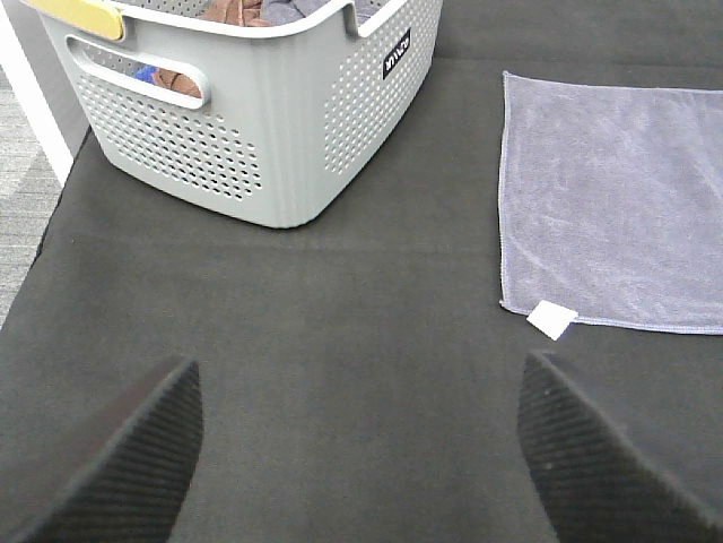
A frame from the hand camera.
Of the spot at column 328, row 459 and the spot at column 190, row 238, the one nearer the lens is the spot at column 328, row 459.
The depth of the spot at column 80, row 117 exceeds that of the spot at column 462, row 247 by 88 mm.
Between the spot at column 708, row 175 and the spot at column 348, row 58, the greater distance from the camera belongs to the spot at column 708, row 175.
